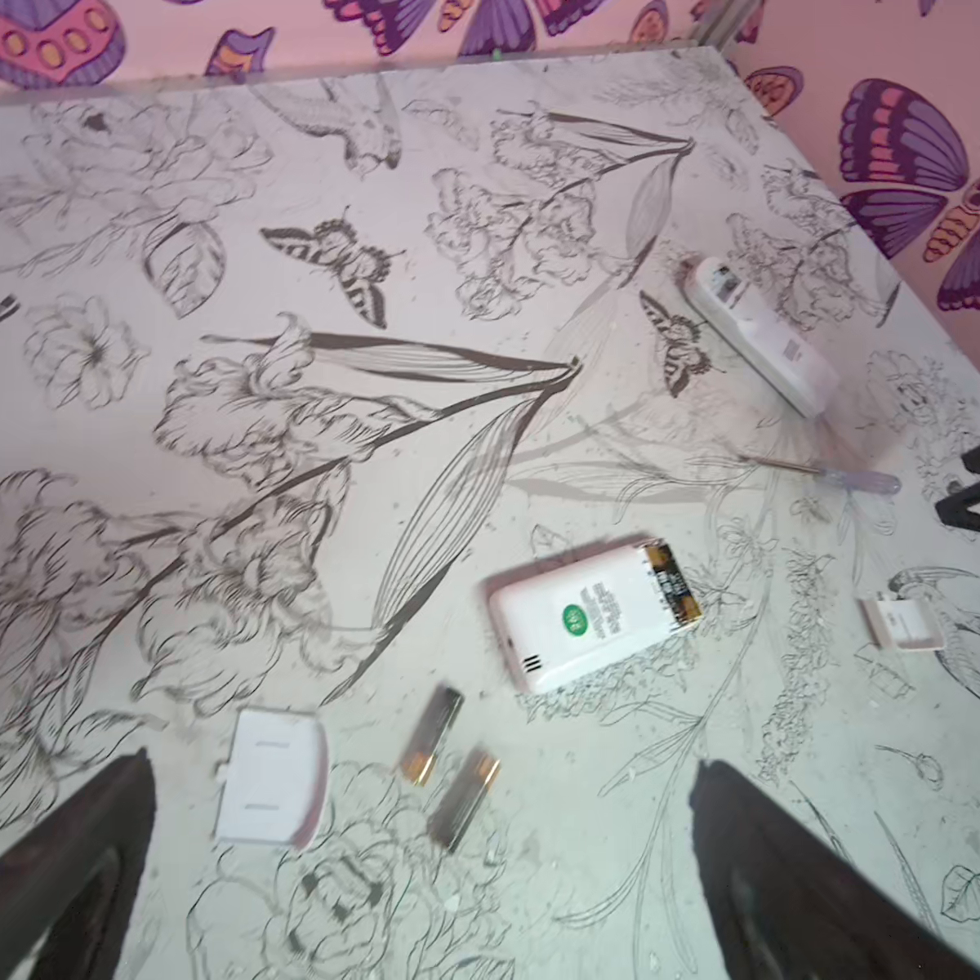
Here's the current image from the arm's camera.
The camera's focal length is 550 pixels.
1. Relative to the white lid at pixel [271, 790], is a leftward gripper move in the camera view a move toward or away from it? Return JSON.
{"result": "toward"}
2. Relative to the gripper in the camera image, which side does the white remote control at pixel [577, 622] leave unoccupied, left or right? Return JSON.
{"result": "left"}
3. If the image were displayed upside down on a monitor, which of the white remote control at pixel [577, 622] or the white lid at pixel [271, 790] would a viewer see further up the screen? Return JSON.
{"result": "the white lid"}
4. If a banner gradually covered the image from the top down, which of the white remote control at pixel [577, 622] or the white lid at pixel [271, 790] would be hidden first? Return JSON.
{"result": "the white remote control"}
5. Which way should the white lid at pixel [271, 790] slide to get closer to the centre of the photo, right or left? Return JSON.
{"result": "right"}
